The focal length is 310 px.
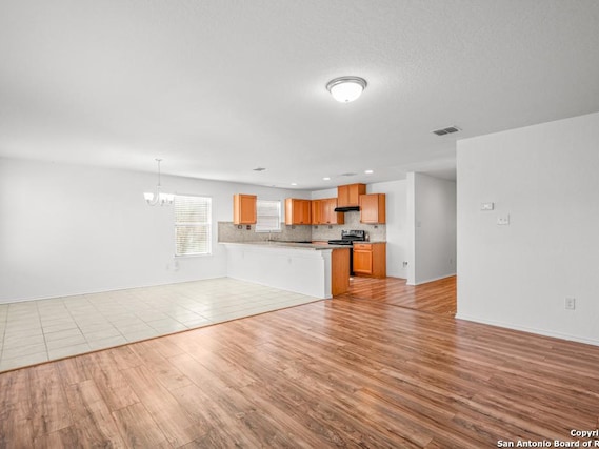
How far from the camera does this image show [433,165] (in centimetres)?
584

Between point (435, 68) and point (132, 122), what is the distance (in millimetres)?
3085

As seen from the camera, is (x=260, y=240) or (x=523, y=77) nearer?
(x=523, y=77)

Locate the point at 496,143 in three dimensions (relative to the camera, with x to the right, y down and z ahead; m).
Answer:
(2.48, -1.02, 3.87)

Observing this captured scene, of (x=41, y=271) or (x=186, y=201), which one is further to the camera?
(x=186, y=201)

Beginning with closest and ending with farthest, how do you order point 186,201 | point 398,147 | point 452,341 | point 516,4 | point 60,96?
point 516,4 < point 60,96 < point 452,341 < point 398,147 < point 186,201

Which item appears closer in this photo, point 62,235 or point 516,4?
point 516,4

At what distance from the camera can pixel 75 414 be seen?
2.15m

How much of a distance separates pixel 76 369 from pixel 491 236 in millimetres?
4752

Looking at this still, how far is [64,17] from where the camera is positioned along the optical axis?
174 cm

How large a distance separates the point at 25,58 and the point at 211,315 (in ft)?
11.2

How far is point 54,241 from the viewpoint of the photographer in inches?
222

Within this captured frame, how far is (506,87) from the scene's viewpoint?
261cm

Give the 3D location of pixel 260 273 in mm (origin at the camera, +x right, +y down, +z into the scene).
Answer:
(-868, 1107, 6949)

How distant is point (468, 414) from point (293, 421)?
117cm

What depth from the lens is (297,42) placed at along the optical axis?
1973 millimetres

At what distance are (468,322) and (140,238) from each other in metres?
6.24

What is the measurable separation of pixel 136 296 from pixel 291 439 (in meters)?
4.92

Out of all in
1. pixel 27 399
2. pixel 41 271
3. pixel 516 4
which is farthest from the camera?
pixel 41 271

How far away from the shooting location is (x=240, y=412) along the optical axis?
213 centimetres

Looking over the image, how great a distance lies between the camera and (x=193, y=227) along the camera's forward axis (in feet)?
24.6

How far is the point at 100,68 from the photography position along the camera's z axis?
2.30m

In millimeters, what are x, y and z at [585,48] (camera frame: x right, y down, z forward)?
(1903, -1168, 2037)
